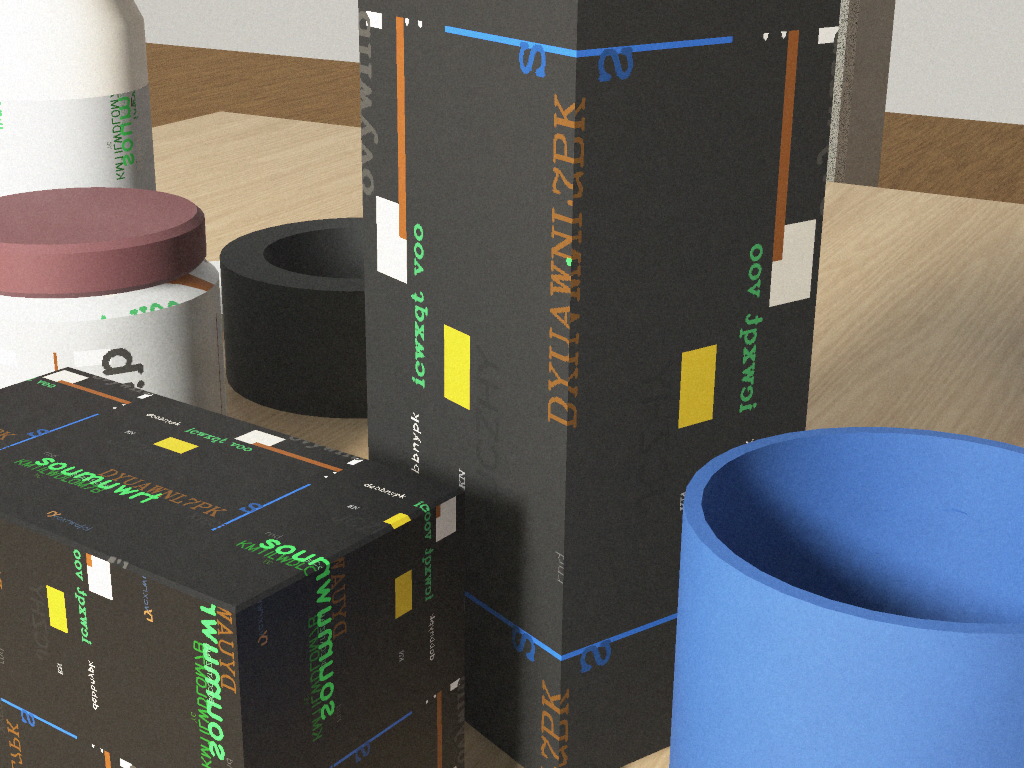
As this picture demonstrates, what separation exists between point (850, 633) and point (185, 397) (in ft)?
0.845

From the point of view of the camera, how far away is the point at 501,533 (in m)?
0.337

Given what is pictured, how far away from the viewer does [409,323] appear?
13.84 inches

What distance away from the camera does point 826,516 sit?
29.6cm

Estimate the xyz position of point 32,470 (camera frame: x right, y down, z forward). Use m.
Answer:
(-0.098, 0.018, 0.312)

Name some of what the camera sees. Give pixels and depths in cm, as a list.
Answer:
- mug (866, 550): 29.9 cm

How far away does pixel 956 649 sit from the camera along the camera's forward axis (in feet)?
0.721

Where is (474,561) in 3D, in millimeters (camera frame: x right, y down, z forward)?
(-9, 40, 349)

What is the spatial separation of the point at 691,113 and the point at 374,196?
0.274 ft

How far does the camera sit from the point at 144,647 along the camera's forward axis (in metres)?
0.276

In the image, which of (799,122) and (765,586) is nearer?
(765,586)

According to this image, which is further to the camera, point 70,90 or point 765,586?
point 70,90

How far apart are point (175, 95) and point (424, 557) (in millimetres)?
5004

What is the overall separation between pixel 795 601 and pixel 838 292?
0.502m

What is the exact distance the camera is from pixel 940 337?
2.135 ft

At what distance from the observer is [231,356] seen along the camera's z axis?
577 millimetres

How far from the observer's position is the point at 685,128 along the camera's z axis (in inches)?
12.02

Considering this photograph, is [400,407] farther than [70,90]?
No
